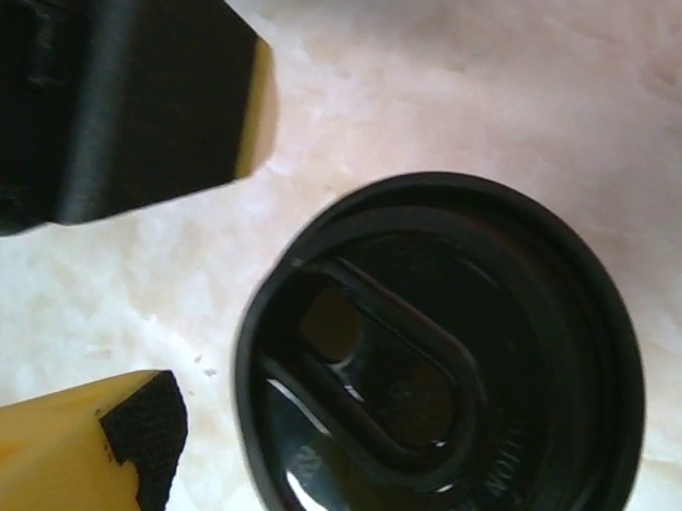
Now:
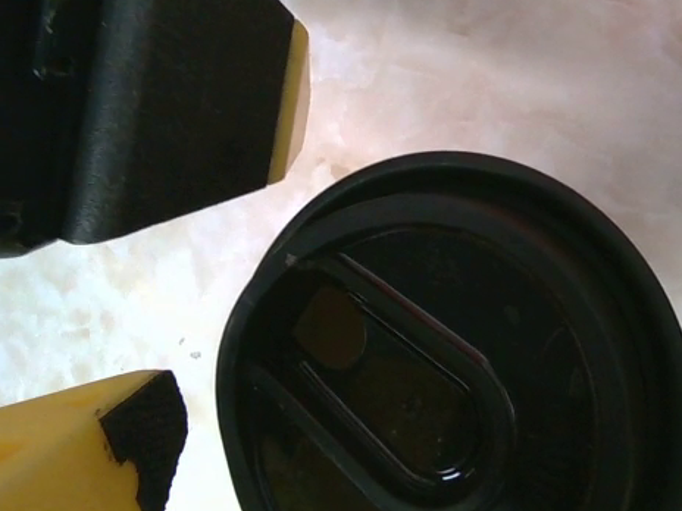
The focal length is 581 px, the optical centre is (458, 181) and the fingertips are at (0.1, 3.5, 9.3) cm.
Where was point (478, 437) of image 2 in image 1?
[454, 414]
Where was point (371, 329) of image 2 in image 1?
[366, 325]
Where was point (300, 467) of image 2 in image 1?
[304, 444]
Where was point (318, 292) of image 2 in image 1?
[321, 293]
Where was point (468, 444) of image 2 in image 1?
[446, 420]
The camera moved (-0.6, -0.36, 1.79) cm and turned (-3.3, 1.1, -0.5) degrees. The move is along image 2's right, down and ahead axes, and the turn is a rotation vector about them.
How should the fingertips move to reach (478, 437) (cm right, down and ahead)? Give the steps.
Match in image 1: (454, 414)
Lens distortion: small
Without the rotation = (454, 414) rotated by (3.3, -1.1, 0.5) degrees = (441, 376)
Disparity in y = 376 − 437 = -61 px
Pixels from centre = 376 − 181 = 195 px
Depth = (focal length × move down − pixels from centre × move ahead) ÷ disparity = (581 × (-0.36) − 195 × 1.79) ÷ (-61) = (-209.16 − 349.05) ÷ (-61) = -558.21 ÷ (-61) = 9.2 cm
Right of the camera = (x − centre x) × depth ÷ focal length = (478 − 458) × 9.2 ÷ 581 = 0.3 cm
Down from the camera = (y − centre y) × depth ÷ focal length = (437 − 181) × 9.2 ÷ 581 = 4.1 cm
Offset = (right, down, depth) − fingertips = (0.3, 4.1, 9.2) − (0.1, 3.5, 9.3) = (0.2, 0.6, -0.1) cm
If I closed now, would that point be between the fingertips? yes
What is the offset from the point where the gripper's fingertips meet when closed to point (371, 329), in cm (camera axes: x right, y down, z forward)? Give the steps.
Match in image 1: (366, 325)
Lens distortion: small
Without the rotation = (366, 325) rotated by (3.3, -1.1, 0.5) degrees = (355, 290)
Disparity in y = 290 − 329 = -39 px
Pixels from centre = 290 − 181 = 109 px
Depth = (focal length × move down − pixels from centre × move ahead) ÷ disparity = (581 × (-0.36) − 109 × 1.79) ÷ (-39) = (-209.16 − 195.11) ÷ (-39) = -404.27 ÷ (-39) = 10.4 cm
Right of the camera = (x − centre x) × depth ÷ focal length = (371 − 458) × 10.4 ÷ 581 = -1.6 cm
Down from the camera = (y − centre y) × depth ÷ focal length = (329 − 181) × 10.4 ÷ 581 = 2.6 cm
Offset = (right, down, depth) − fingertips = (-1.6, 2.6, 10.4) − (0.1, 3.5, 9.3) = (-1.7, -0.9, 1.1) cm
If I closed now, would that point be between the fingertips? maybe
